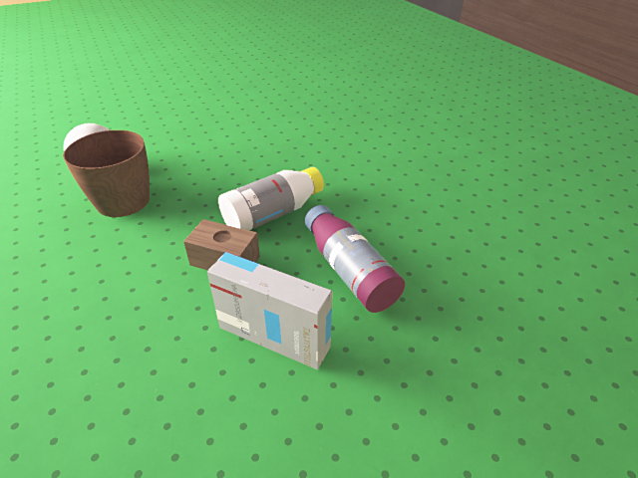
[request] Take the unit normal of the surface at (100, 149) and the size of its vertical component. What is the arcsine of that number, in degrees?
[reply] 6°.
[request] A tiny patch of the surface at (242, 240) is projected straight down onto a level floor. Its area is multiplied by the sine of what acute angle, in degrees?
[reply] 89°.
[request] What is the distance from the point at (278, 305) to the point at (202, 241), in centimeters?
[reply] 13.7 centimetres.
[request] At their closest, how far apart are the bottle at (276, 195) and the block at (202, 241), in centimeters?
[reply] 1.2 centimetres.
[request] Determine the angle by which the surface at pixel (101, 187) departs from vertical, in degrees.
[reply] 8°.
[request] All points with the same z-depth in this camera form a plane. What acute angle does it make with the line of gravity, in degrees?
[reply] 41°.
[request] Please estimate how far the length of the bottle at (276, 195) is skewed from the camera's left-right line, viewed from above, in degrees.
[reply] 37°.
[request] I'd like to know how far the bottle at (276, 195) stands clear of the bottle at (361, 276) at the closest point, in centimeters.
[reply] 3.0 centimetres.
